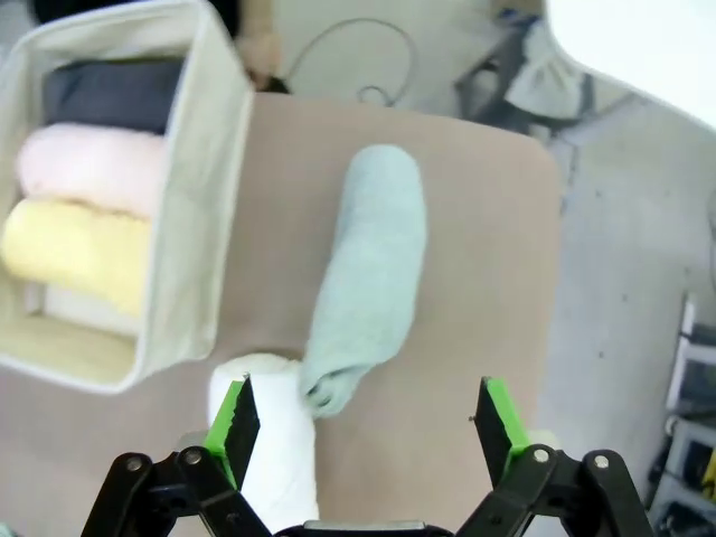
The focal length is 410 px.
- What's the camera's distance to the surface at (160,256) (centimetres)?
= 23.3
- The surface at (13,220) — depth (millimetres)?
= 284
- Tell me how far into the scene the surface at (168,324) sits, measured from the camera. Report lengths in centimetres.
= 25.4
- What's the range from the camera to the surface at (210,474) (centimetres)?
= 8.8
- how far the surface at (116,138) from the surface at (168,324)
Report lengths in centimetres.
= 17.6
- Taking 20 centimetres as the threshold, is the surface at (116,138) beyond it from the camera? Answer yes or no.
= Yes.
